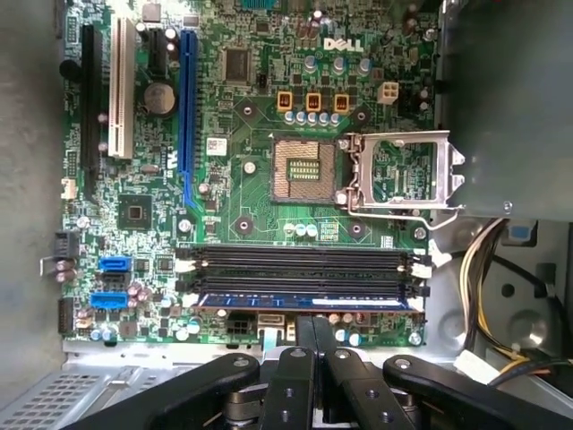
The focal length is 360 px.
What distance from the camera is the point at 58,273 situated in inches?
8.95

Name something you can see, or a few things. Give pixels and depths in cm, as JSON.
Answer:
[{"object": "green motherboard", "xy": [224, 179], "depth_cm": 23.4}]

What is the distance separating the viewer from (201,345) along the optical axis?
248 mm

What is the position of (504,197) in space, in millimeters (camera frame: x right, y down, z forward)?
(108, -11, 175)

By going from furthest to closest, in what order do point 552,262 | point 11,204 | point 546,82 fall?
point 552,262
point 11,204
point 546,82

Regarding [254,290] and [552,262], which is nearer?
[254,290]

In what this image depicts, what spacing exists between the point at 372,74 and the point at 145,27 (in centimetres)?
14.7

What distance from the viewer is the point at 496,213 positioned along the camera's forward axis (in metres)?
0.18

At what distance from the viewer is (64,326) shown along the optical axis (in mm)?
231

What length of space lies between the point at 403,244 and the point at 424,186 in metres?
0.04

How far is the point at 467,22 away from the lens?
215mm

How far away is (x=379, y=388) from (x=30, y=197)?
0.22 metres

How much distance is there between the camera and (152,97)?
22.5cm

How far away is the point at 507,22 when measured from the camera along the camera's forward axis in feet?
0.58

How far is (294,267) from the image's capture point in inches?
9.16

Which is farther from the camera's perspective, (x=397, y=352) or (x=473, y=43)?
(x=397, y=352)

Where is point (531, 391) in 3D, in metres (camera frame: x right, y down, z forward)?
(0.142, 0.100, 0.203)

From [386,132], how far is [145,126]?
159mm
